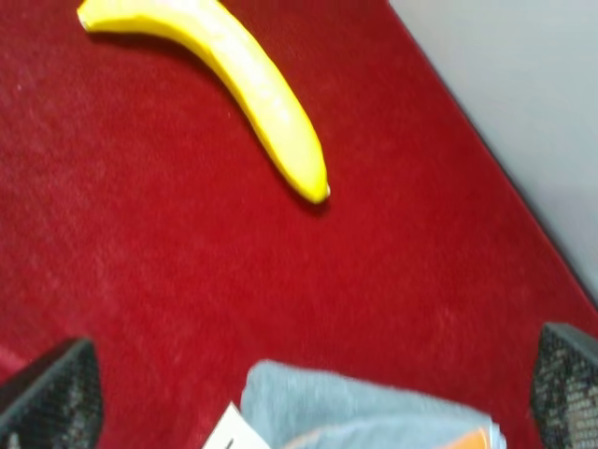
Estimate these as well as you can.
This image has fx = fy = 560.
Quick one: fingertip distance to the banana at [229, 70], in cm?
Roughly 26.3 centimetres
